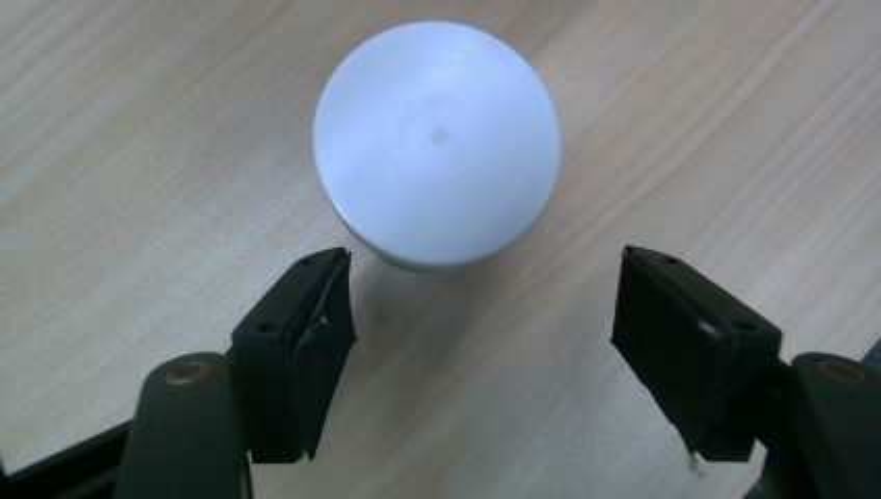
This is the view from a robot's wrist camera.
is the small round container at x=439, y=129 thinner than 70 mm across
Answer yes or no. yes
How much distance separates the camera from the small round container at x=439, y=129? 7.3 cm.
